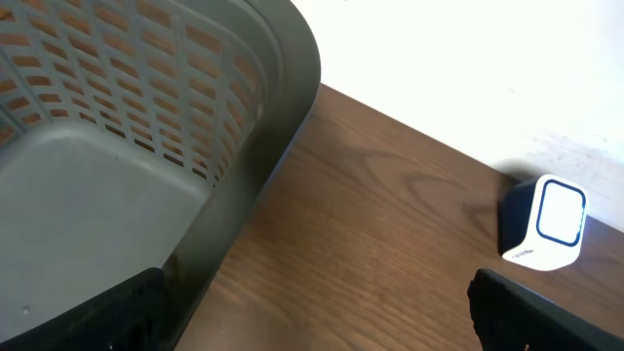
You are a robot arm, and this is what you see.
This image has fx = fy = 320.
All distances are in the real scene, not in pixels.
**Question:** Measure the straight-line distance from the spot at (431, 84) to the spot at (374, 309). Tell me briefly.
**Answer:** 0.320 m or so.

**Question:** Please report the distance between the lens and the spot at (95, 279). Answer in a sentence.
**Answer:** It's 0.327 m away.

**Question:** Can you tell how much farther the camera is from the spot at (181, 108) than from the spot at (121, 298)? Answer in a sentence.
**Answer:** I'd say 0.189 m.

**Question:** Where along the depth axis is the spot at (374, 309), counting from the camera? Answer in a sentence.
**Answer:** It's 0.396 m away.

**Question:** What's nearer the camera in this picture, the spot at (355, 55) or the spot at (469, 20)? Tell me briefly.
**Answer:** The spot at (469, 20), it seems.

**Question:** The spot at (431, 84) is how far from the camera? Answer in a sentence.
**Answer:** It's about 0.455 m away.

